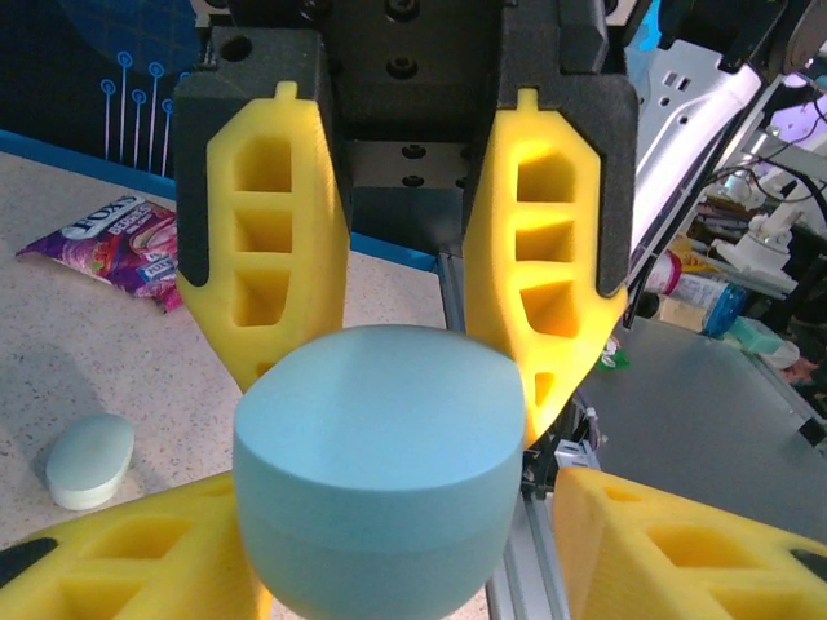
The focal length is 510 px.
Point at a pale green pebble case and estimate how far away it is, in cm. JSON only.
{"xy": [89, 457], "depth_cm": 30.6}
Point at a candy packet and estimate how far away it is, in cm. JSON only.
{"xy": [123, 247], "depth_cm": 45.9}
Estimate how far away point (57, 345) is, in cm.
38.9
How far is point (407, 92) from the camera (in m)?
0.12
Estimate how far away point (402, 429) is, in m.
0.06
